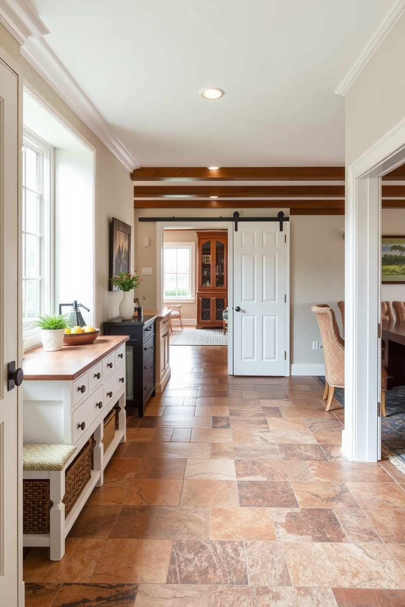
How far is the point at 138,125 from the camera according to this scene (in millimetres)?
3248

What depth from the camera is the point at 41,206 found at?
9.67 ft

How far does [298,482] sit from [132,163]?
3459 millimetres

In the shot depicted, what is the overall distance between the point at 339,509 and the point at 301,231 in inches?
164

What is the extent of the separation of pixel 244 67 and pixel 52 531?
269cm

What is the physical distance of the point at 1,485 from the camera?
1.34 m

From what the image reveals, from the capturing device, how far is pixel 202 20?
1913mm

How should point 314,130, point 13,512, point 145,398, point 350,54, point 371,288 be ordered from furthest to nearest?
1. point 145,398
2. point 314,130
3. point 371,288
4. point 350,54
5. point 13,512

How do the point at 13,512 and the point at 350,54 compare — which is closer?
the point at 13,512

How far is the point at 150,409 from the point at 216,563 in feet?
7.53

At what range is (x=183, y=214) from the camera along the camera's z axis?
19.8 ft

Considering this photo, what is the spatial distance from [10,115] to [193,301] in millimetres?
9588

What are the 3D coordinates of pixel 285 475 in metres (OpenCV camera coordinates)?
(0.55, 1.14, 2.57)

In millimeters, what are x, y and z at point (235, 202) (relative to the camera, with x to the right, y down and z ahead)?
(487, -1472, 5664)

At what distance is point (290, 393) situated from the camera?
4.63 m

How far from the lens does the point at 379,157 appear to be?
2.17 meters

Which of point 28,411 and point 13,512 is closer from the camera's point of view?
point 13,512

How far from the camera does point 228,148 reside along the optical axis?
374 cm

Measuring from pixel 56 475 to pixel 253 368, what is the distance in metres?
4.02

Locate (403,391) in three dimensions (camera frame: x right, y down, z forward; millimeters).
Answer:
(2474, 1078, 4766)

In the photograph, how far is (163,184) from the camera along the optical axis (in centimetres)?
502

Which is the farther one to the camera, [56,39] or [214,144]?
[214,144]

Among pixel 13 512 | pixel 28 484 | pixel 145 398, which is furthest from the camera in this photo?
pixel 145 398
